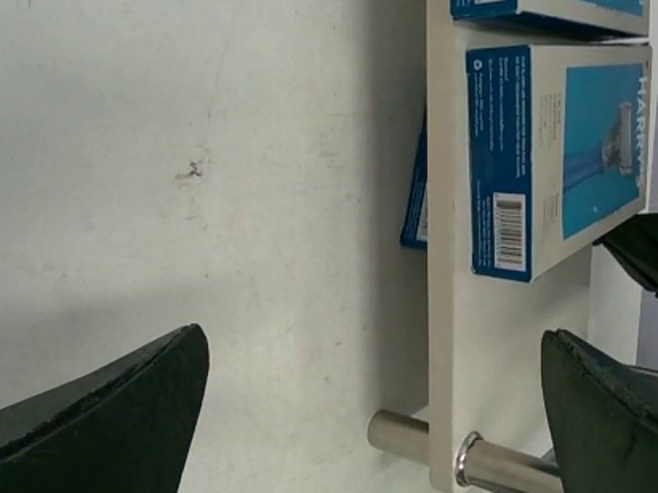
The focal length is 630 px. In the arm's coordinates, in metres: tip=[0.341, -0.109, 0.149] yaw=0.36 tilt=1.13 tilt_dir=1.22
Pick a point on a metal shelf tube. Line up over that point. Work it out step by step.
Metal shelf tube: at (529, 476)
Where the gripper would land: (87, 281)
Error right in the picture ≈ 0.177 m
Error up in the picture ≈ -0.115 m
Picture right, in the arm's axes = (cos(yaw), sin(yaw)) = (cos(0.36), sin(0.36)) = (0.936, 0.352)
Picture up, in the arm's axes = (-sin(yaw), cos(yaw)) = (-0.352, 0.936)
Move = error right * picture right + error up * picture up = 0.177 * (0.936, 0.352) + (-0.115) * (-0.352, 0.936) = (0.206, -0.045) m
New position = tip + move = (0.341, -0.109) + (0.206, -0.045) = (0.547, -0.154) m
Distance to move = sqrt(0.206^2 + (-0.045)^2) = 0.211 m
Already lined up (within 0.02 m)? 0.211 >= 0.02, so no
